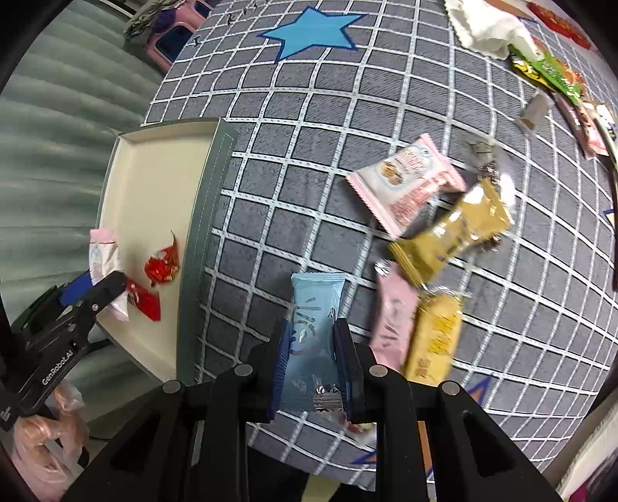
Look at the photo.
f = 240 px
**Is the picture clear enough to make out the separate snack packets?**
Yes, the image is clear enough to tell the individual packets apart.

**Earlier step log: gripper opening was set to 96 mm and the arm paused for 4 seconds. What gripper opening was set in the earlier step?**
The gripper opening was set to 96 mm.

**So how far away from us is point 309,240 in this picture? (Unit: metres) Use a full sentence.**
Point 309,240 is at a depth of 0.228 metres.

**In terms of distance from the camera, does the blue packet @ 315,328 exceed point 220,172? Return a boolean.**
false

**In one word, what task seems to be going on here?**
Sorting

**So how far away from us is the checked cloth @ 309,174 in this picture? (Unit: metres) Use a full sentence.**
The photo places the checked cloth @ 309,174 at a depth of 0.224 metres.

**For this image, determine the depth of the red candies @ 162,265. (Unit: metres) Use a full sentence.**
The distance between the lens and the red candies @ 162,265 is 0.265 metres.

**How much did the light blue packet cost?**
Can't tell from the photo.

